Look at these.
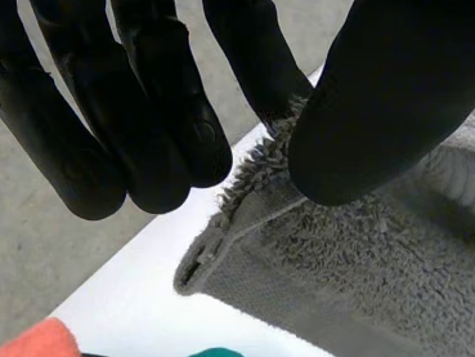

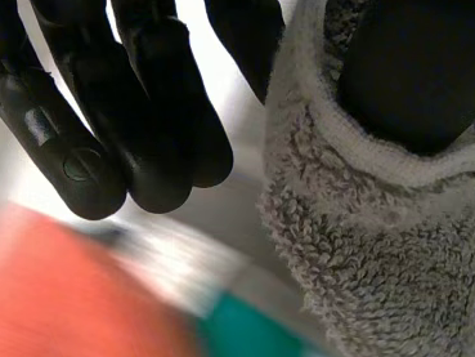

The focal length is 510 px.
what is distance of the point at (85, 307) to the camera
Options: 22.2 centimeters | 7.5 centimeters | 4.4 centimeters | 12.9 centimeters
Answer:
22.2 centimeters
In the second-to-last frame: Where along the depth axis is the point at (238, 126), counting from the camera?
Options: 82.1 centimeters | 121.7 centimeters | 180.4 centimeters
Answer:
82.1 centimeters
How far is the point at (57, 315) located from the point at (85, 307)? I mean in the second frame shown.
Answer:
1.4 centimeters
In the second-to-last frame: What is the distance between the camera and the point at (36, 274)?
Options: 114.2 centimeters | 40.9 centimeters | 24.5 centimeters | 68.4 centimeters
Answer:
68.4 centimeters
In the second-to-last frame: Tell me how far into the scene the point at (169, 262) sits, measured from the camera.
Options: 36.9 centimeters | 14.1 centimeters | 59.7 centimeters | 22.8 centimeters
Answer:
59.7 centimeters
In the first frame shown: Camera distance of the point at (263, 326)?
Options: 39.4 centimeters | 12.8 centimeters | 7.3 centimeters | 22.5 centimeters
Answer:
39.4 centimeters
